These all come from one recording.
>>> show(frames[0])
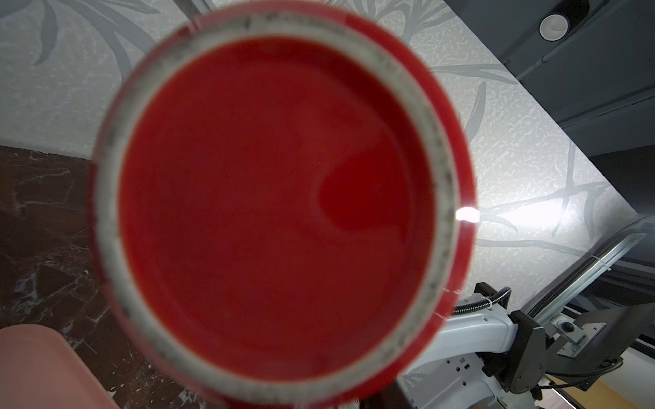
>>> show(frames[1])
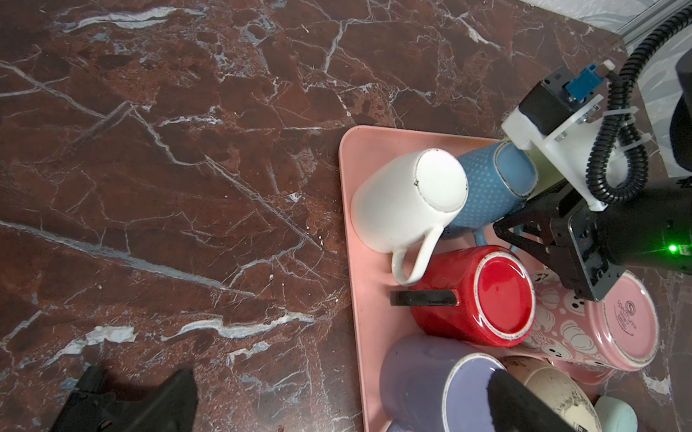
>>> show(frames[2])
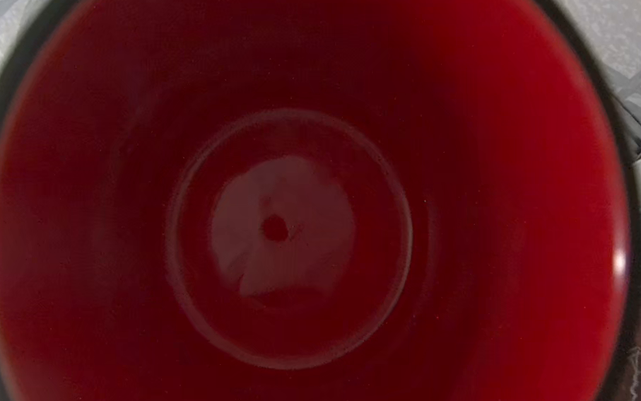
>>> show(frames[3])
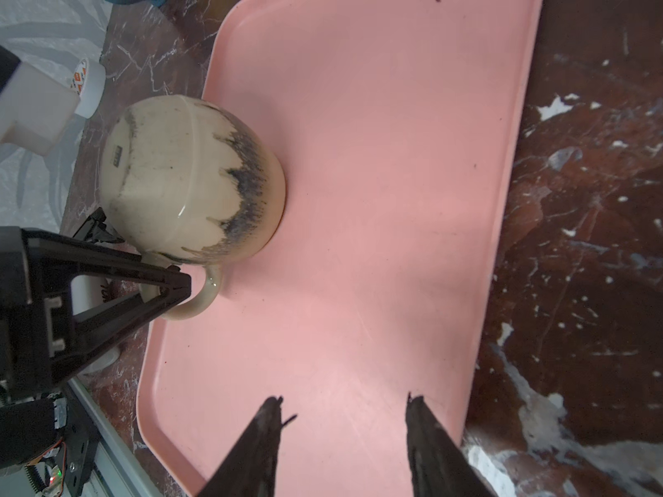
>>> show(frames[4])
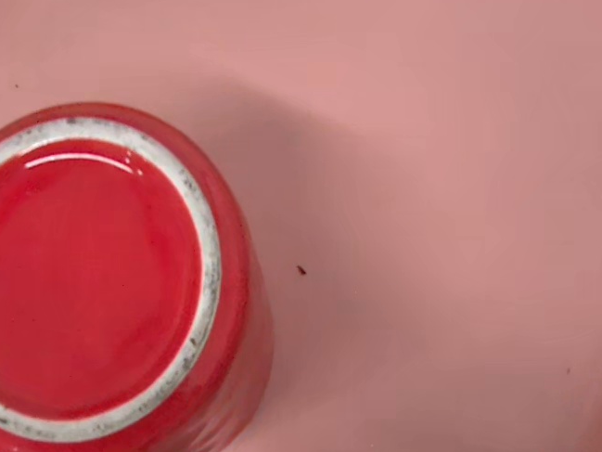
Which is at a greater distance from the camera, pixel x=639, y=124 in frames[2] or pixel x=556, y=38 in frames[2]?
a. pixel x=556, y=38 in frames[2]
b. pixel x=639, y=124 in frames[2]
b
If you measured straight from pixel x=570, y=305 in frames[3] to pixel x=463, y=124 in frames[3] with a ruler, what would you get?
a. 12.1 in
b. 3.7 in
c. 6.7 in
b
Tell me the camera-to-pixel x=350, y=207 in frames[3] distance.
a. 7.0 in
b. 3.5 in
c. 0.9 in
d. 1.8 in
a
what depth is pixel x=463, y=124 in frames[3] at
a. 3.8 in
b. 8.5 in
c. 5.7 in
c
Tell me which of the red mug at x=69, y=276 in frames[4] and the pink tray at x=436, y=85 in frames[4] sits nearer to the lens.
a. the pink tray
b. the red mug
b
